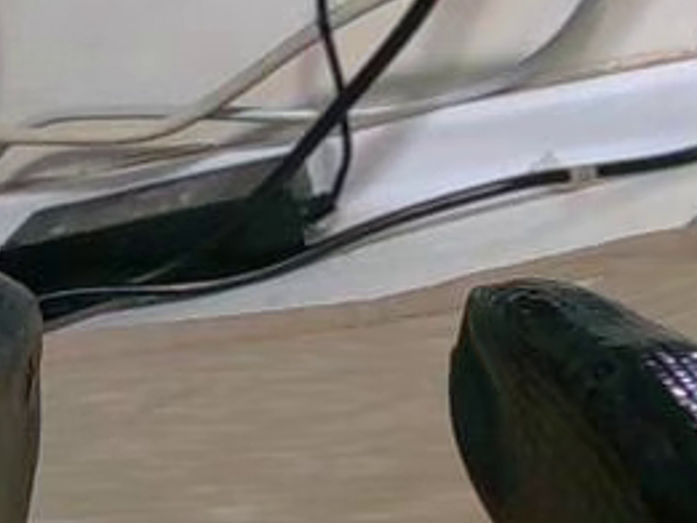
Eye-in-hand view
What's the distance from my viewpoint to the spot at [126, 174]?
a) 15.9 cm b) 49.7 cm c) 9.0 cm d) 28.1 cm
b
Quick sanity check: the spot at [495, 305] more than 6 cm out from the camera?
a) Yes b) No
a
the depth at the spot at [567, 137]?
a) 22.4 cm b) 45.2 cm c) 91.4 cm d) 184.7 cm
b
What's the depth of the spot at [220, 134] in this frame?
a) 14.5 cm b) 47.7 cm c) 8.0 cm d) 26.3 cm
b
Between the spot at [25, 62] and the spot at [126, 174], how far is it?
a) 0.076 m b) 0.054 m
a
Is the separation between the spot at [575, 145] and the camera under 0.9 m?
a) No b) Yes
b
